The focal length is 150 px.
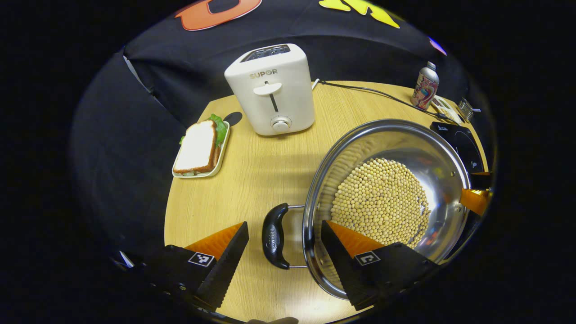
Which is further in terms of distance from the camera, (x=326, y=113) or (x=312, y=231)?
(x=326, y=113)

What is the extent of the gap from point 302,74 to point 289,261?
28.5 cm

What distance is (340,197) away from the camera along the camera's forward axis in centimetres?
18.7

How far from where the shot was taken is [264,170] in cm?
23.5

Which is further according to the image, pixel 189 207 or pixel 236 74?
pixel 189 207

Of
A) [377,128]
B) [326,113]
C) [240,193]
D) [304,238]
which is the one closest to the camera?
[304,238]

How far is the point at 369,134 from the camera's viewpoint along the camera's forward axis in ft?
0.503

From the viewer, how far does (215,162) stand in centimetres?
24.0

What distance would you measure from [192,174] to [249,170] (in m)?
0.124

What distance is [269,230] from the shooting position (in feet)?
0.406

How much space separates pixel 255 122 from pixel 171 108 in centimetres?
51.9

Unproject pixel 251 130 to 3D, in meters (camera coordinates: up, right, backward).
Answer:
(0.081, -0.076, -0.292)

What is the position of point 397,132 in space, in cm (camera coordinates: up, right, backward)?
(4.8, 15.0, -15.0)

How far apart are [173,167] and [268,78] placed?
0.269 m

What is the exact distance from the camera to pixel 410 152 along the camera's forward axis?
166mm

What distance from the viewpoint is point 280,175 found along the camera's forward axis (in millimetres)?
226

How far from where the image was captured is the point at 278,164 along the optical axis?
0.237 m

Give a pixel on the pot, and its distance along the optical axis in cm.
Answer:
[387, 202], 16.7 cm
